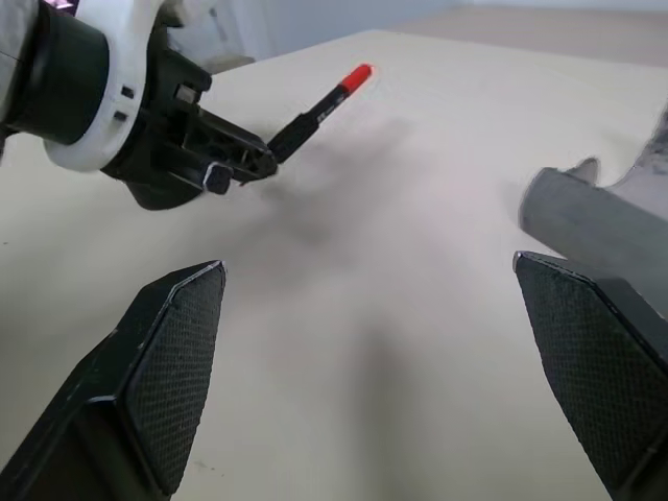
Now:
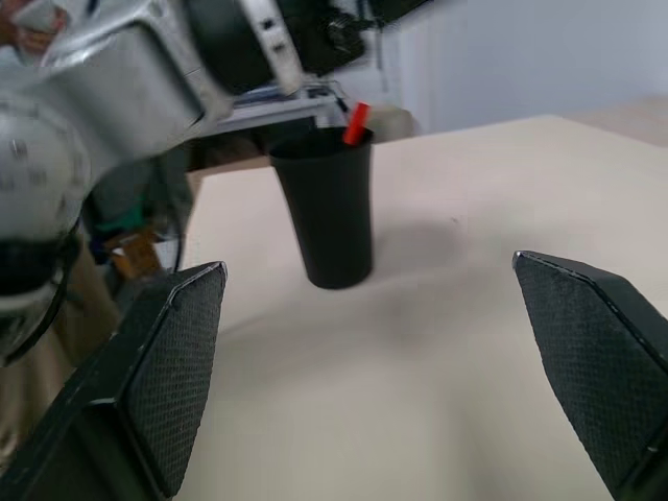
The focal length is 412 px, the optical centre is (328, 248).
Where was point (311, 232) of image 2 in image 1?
hidden
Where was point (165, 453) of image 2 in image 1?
on the gripper
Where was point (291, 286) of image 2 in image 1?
[106, 229]
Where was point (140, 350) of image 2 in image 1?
on the gripper
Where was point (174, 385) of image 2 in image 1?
on the gripper
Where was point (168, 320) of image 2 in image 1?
on the gripper
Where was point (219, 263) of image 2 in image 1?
on the gripper
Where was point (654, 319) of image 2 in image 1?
on the gripper
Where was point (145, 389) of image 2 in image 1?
on the gripper
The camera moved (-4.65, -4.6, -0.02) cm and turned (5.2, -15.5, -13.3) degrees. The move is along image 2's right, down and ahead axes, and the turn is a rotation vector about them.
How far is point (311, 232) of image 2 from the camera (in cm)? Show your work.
Match in image 1: hidden, so can't triangulate
Estimated depth ≈ 30.8 cm
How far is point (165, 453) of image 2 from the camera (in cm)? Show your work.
Match in image 1: it moves with the camera, so can't triangulate
Estimated depth ≈ 6.5 cm
